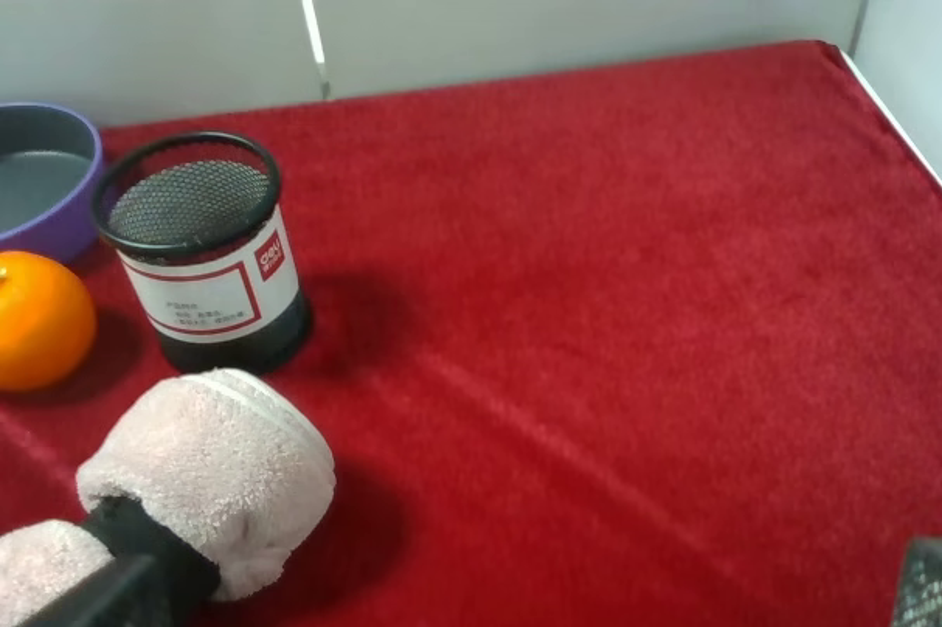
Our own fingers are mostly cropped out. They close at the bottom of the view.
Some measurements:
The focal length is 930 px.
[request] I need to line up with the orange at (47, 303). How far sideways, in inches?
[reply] left by 8.9
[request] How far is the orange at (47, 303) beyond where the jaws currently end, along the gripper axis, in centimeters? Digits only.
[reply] 35.1
